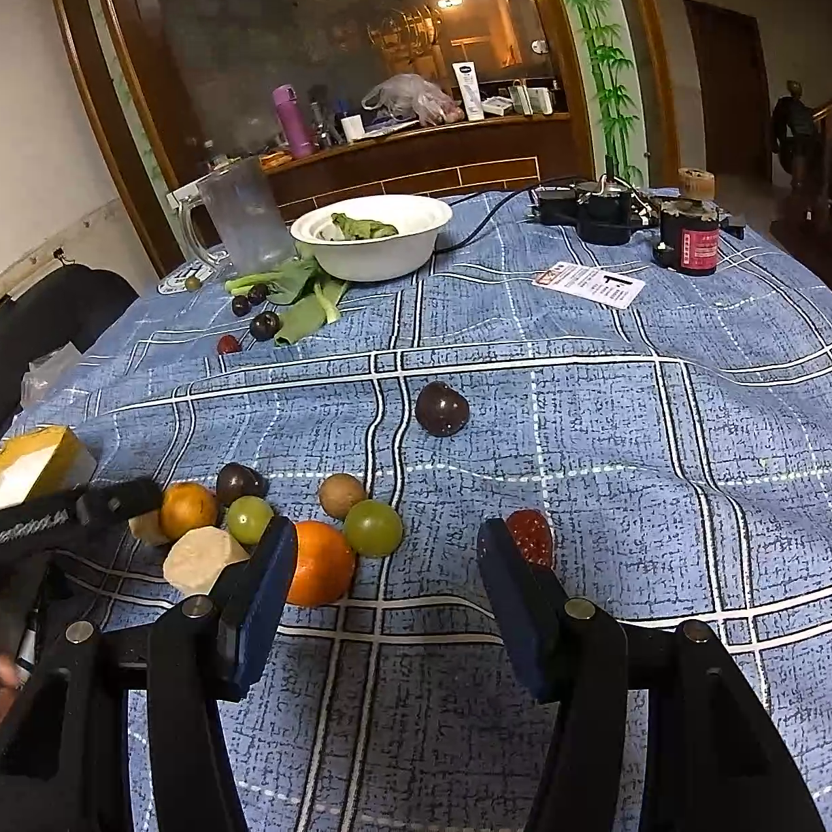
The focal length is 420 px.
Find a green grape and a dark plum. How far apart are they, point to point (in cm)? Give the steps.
Green grape: at (373, 526), depth ≈ 16.2 cm
Dark plum: at (441, 409), depth ≈ 20.8 cm
Gap in the image plane ≈ 5.7 cm
Depth gap = 20.8 - 16.2 = 4.6 cm
Straight-line distance = √(gap in the image plane² + depth gap²) = √(5.7² + 4.6²) = 7.3 cm
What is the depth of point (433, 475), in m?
0.193
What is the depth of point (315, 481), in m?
0.213
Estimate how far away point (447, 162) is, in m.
0.890
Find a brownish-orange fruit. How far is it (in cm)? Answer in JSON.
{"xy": [189, 509], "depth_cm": 19.0}
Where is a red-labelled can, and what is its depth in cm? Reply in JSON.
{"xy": [689, 237], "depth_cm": 25.3}
